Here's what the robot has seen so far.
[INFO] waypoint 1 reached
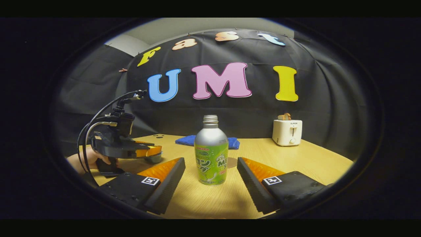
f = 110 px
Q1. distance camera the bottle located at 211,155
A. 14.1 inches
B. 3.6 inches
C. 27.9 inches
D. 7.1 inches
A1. D

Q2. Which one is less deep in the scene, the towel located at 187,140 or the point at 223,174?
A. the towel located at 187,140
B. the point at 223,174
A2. B

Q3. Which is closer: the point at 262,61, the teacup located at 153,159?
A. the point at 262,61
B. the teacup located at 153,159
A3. B

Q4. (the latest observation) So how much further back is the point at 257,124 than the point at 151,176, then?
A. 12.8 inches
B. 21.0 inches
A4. B

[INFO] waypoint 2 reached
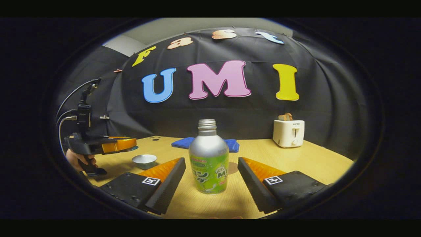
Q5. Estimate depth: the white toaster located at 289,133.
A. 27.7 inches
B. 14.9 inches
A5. B

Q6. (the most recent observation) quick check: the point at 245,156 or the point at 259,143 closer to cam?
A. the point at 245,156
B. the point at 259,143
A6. A

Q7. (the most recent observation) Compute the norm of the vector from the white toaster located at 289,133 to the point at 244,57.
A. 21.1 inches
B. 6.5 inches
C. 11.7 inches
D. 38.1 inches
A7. A

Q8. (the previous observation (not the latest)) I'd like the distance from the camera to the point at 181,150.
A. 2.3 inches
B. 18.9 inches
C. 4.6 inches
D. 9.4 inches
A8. B

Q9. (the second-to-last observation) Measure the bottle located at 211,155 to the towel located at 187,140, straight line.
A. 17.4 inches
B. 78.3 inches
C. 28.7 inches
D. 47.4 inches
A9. A

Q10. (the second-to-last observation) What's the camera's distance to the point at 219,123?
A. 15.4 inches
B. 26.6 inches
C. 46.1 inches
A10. B

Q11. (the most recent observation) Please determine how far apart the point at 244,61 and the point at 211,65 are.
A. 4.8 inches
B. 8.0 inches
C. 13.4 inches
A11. B

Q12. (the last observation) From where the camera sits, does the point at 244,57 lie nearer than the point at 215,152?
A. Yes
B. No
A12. B

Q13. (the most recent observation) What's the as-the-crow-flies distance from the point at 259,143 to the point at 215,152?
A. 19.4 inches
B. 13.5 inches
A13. A

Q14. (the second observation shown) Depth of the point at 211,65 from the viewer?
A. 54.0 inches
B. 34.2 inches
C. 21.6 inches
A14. C

